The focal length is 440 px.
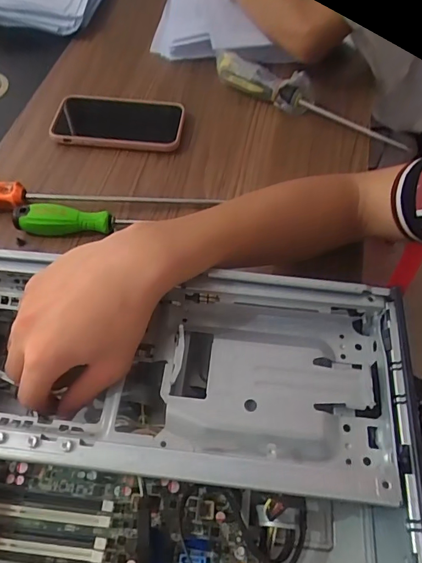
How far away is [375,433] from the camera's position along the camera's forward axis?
288 millimetres

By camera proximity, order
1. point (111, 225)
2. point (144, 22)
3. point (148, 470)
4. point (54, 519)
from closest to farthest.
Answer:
1. point (148, 470)
2. point (54, 519)
3. point (111, 225)
4. point (144, 22)

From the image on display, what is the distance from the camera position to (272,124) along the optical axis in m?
0.56

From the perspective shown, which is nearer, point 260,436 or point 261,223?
point 260,436

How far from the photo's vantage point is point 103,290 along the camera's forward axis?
267mm

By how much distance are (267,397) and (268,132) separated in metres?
0.37

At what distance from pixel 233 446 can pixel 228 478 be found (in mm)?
31

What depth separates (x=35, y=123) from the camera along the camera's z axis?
54.2 centimetres

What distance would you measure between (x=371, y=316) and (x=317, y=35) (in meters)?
0.39

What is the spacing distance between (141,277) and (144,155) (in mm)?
296

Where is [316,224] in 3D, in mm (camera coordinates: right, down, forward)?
(92, -50, 382)

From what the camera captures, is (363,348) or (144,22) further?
(144,22)

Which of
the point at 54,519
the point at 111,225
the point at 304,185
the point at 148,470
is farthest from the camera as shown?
the point at 111,225

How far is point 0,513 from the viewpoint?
12.10 inches

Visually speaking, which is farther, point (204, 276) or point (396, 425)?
point (204, 276)

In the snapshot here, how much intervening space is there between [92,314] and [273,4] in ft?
1.99

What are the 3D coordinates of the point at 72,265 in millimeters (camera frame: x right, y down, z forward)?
(-90, -10, 286)

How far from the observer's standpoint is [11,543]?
0.972ft

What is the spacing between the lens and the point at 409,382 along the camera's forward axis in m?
0.28

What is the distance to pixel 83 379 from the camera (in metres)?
0.29

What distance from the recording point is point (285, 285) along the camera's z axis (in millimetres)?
311

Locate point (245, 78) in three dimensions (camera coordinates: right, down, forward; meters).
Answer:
(0.046, -0.269, 0.583)

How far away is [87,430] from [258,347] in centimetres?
12.8
